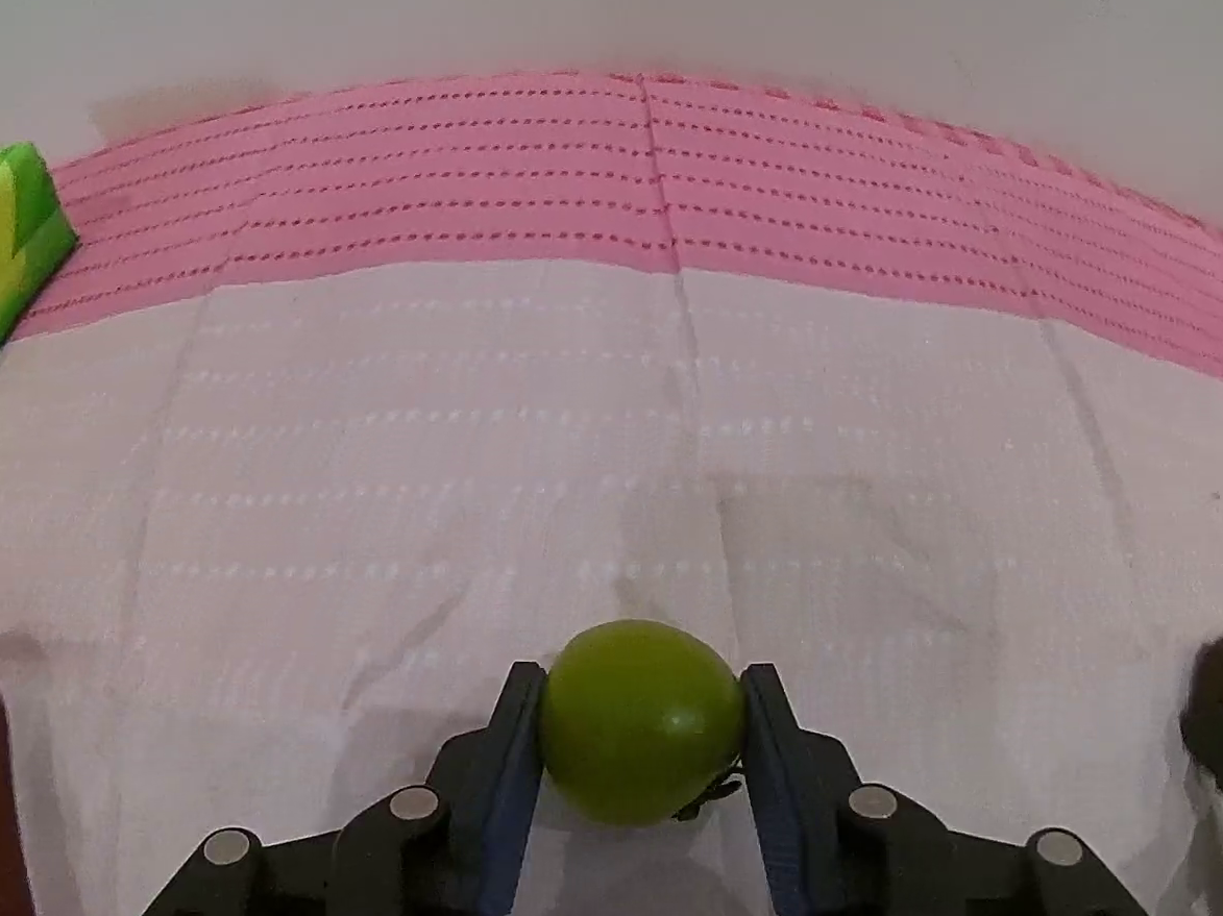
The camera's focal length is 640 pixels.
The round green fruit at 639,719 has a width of 3 cm.
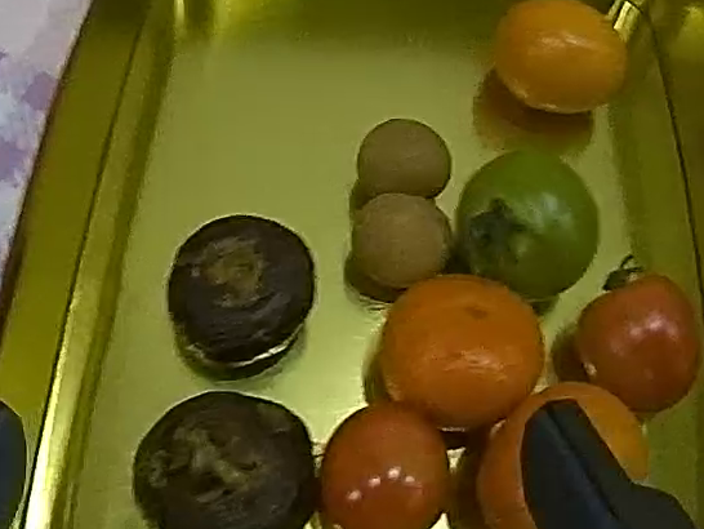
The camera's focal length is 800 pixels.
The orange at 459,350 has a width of 4 cm.
